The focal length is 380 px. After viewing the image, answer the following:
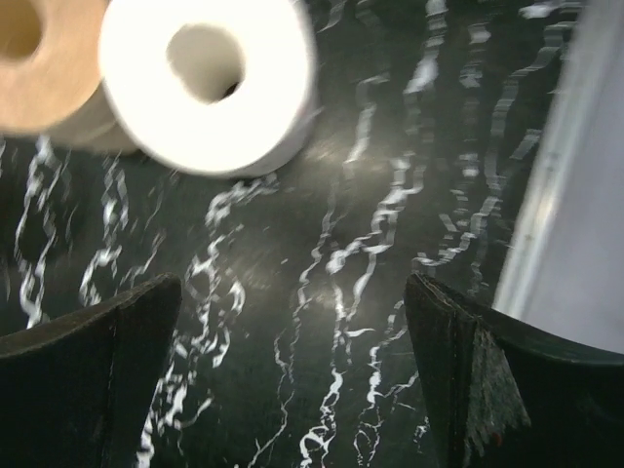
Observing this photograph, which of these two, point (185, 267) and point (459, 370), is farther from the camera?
point (185, 267)

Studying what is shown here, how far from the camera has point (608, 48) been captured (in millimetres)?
304

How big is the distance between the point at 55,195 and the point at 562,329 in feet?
1.44

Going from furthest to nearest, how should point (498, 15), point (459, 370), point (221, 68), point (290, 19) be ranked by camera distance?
1. point (498, 15)
2. point (221, 68)
3. point (290, 19)
4. point (459, 370)

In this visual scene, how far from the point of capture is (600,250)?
1.024 feet

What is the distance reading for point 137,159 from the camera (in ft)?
1.02

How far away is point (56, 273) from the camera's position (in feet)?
1.06

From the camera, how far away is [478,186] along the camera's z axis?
1.029ft

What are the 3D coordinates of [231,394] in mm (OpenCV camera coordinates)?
(-72, 139, 338)

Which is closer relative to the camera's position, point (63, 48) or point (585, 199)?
point (63, 48)

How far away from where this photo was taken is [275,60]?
19.0 centimetres

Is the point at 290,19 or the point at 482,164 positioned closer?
the point at 290,19

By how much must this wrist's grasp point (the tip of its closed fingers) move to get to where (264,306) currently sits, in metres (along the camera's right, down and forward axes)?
(-0.033, 0.042, 0.178)

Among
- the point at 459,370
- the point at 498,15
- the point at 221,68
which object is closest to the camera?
the point at 459,370

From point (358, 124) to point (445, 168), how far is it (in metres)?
0.08

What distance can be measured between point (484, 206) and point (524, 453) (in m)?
0.27

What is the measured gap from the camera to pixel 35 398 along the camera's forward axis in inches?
2.67

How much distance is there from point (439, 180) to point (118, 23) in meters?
0.24

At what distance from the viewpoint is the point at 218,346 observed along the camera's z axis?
33.2 centimetres

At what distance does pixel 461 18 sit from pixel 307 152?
159 mm

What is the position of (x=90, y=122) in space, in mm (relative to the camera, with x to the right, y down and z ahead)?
(-128, -66, 218)

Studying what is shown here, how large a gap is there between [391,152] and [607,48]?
0.627 feet

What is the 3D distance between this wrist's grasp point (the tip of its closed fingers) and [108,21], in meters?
0.16

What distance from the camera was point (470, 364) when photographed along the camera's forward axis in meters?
0.09

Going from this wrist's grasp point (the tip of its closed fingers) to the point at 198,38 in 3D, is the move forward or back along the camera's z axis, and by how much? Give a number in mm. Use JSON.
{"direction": "forward", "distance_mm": 50}

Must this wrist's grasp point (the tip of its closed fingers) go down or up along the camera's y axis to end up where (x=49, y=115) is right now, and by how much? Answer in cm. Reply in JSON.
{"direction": "up", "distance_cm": 8.2}

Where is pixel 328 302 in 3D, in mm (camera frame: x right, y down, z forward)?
(13, 55, 327)
